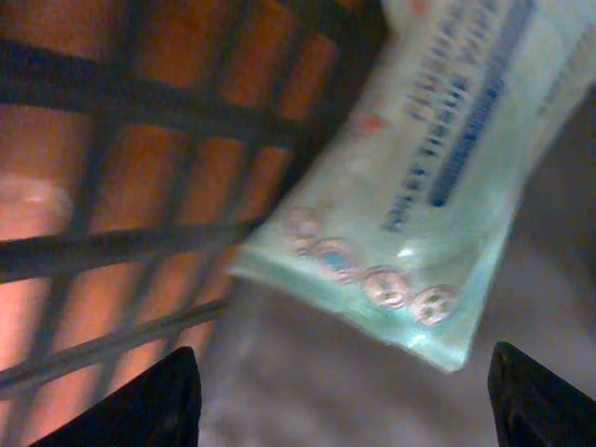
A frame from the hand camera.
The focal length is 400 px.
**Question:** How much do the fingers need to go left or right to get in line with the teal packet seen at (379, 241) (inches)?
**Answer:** right by 0.4 inches

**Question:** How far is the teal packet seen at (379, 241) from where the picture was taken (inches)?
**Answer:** 4.2 inches

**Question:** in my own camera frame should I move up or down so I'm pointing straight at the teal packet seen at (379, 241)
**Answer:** up

